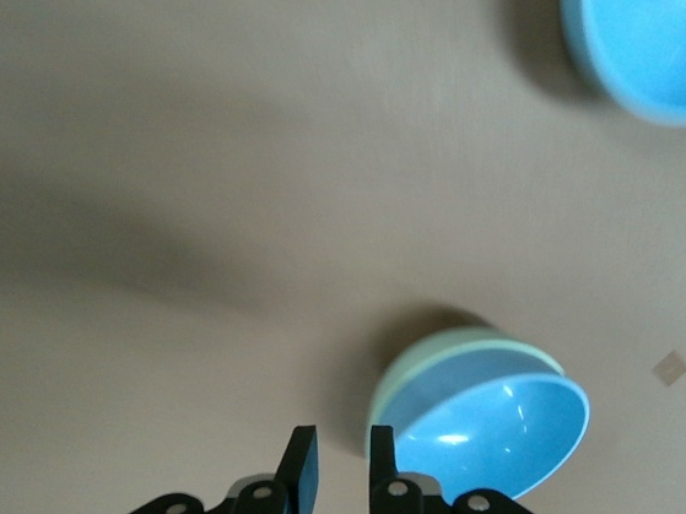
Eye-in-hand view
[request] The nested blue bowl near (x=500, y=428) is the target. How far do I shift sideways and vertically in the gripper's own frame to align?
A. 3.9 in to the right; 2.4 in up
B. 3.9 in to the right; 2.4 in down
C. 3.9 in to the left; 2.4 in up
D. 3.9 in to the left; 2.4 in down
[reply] B.
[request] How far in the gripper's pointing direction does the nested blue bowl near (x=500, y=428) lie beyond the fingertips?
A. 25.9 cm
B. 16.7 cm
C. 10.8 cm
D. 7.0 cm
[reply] B.
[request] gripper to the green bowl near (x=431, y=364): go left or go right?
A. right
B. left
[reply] A.
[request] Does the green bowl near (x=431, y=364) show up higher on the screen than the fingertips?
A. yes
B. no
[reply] A.
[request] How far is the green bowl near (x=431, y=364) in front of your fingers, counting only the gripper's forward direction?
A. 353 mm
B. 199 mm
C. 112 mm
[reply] C.
